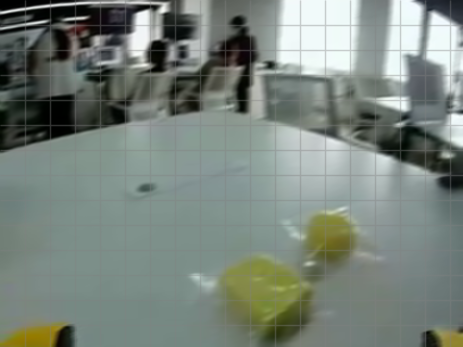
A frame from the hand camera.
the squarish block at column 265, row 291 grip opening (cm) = 10.3
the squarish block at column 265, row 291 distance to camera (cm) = 32.3
